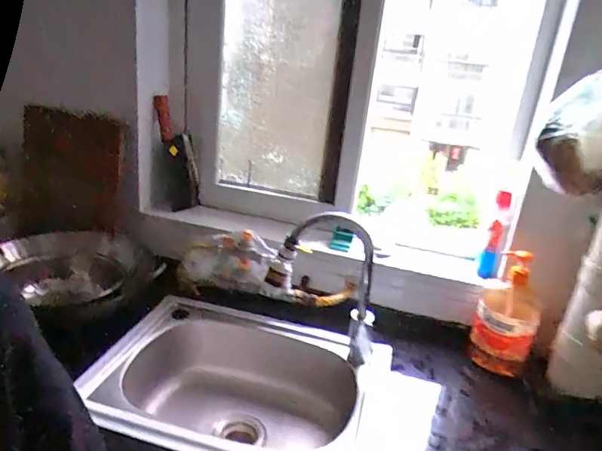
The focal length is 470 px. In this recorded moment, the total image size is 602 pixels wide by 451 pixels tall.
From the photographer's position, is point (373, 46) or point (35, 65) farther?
point (35, 65)

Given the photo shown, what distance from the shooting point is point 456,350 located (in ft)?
3.43

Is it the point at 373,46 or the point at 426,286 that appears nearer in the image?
the point at 373,46

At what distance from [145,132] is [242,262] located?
0.41 m

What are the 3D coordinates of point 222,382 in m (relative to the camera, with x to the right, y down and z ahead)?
(-0.173, 0.349, 1.049)

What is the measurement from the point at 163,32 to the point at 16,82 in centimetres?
36.6

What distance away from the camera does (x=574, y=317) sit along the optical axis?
85.9cm

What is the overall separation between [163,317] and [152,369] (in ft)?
0.37

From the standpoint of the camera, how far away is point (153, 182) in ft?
3.87

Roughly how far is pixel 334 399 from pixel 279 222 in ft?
1.45

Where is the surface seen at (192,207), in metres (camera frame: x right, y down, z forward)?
(-0.288, -0.049, 1.255)

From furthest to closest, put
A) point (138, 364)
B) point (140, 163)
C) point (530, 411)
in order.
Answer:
point (140, 163), point (138, 364), point (530, 411)

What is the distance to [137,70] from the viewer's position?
1.06m

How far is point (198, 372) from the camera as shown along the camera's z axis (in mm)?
1057

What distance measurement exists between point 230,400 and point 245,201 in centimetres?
47.8

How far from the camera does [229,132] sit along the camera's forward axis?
1154 mm

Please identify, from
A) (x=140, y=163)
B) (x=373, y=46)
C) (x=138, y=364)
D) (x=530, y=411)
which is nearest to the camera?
(x=373, y=46)

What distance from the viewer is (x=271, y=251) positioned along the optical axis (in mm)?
1017

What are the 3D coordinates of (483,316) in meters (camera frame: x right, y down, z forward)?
(0.371, 0.185, 0.963)

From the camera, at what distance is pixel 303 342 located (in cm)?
103.0

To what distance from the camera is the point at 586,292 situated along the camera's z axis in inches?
33.37

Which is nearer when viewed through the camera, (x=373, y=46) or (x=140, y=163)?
(x=373, y=46)

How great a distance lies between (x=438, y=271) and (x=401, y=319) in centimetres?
14.0
